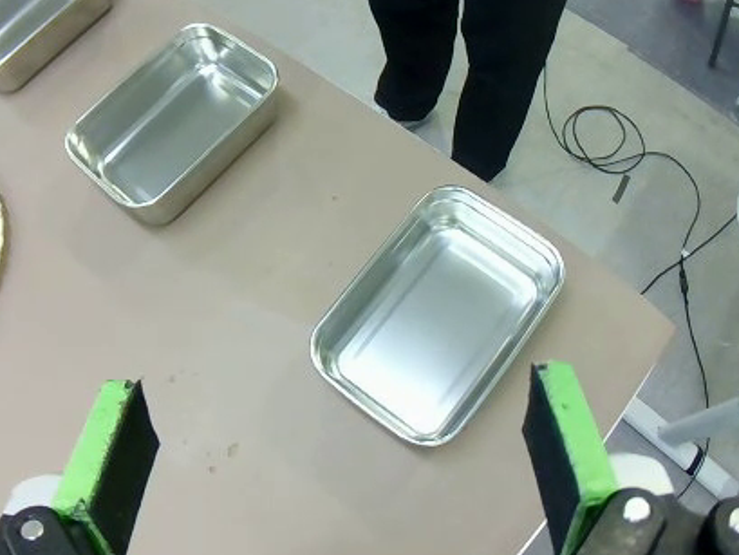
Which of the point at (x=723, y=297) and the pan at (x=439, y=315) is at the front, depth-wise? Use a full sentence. Comparing the point at (x=723, y=297) with the pan at (x=439, y=315), the nearer to the camera is the pan at (x=439, y=315).
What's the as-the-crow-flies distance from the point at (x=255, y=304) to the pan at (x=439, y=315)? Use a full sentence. Taking depth into account, the point at (x=255, y=304) and the pan at (x=439, y=315) are 15.2 cm apart.
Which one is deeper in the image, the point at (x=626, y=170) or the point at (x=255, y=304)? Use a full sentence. For the point at (x=255, y=304) versus the point at (x=626, y=170), the deeper object is the point at (x=626, y=170).
